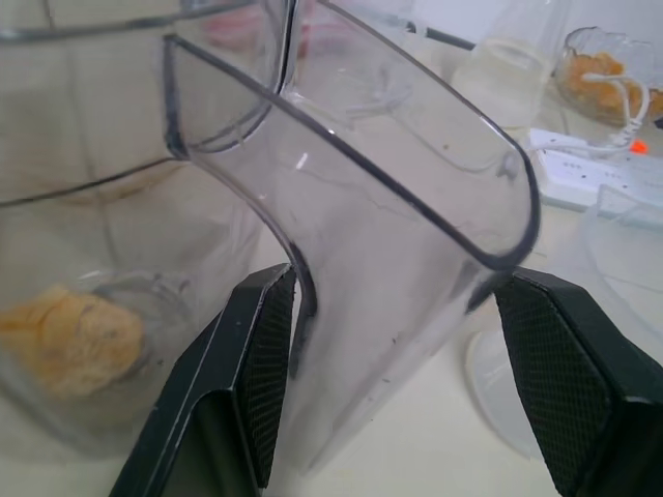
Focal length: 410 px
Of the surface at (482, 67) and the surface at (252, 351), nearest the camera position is the surface at (252, 351).
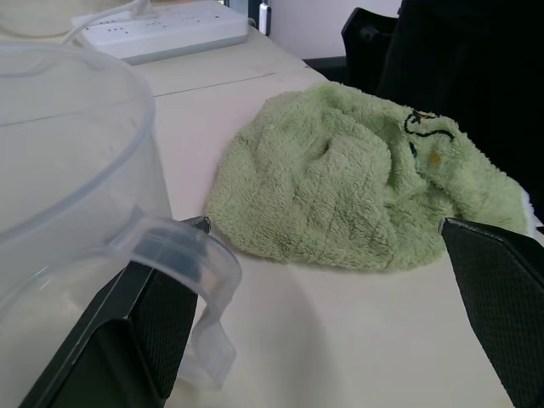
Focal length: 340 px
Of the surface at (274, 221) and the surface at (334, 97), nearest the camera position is the surface at (274, 221).
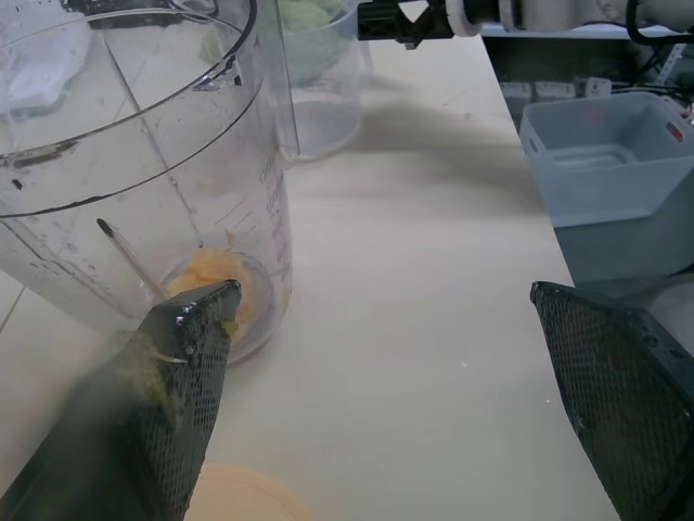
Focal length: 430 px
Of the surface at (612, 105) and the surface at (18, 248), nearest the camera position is the surface at (18, 248).
